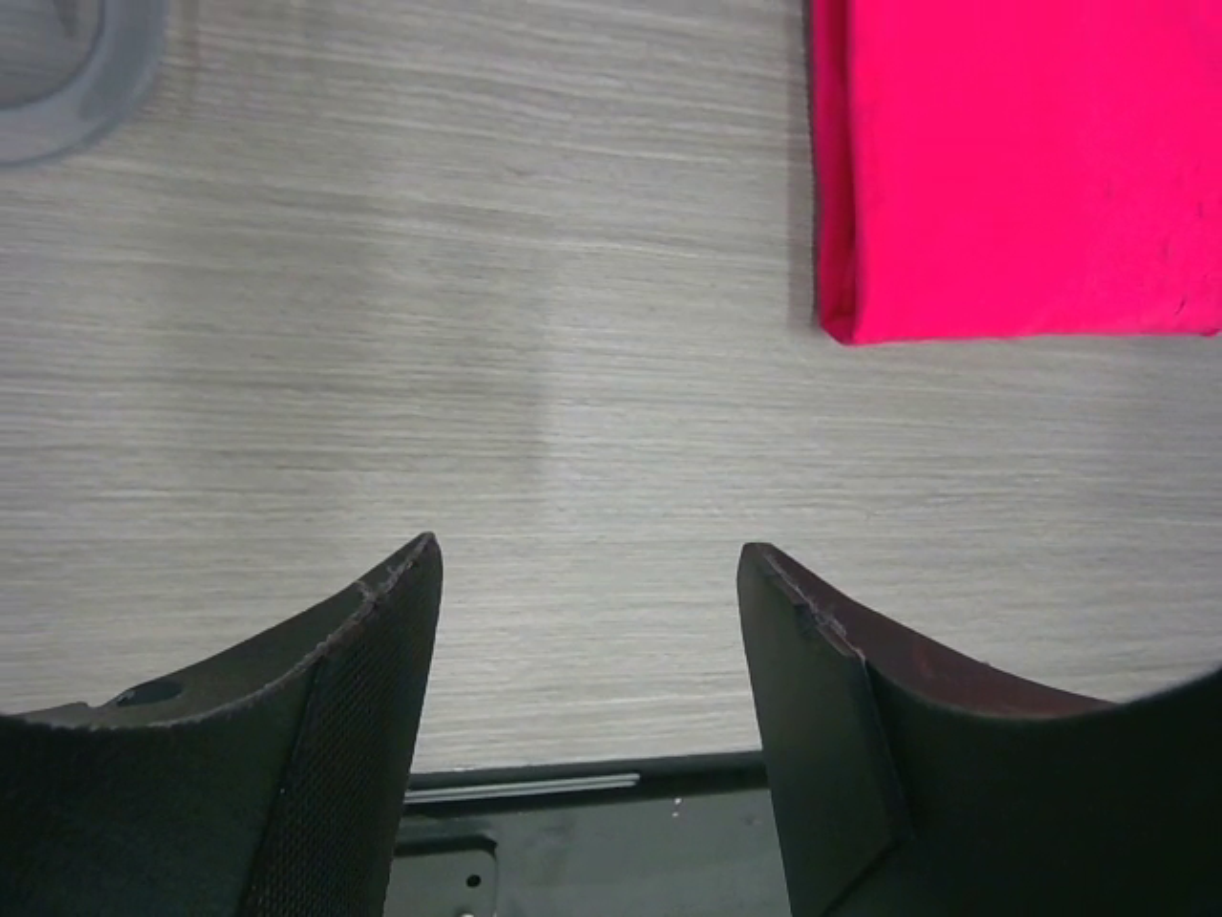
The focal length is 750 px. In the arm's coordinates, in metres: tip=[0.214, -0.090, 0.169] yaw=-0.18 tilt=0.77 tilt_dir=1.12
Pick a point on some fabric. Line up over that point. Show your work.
Fabric: pixel (1020, 153)
Spot straight below the gripper: (500, 455)
Error right in the image ≈ 0.226 m
Error up in the image ≈ 0.127 m
Image right, in the arm's axes = (cos(yaw), sin(yaw)) = (cos(-0.18), sin(-0.18)) = (0.984, -0.179)
Image up, in the arm's axes = (-sin(yaw), cos(yaw)) = (0.179, 0.984)
Move = error right * image right + error up * image up = 0.226 * (0.984, -0.179) + 0.127 * (0.179, 0.984) = (0.245, 0.085) m
New position = tip + move = (0.214, -0.090) + (0.245, 0.085) = (0.459, -0.005) m
Length of the move = sqrt(0.245^2 + 0.085^2) = 0.259 m
Lined up before moving (within 0.02 m)? 0.259 >= 0.02, so no
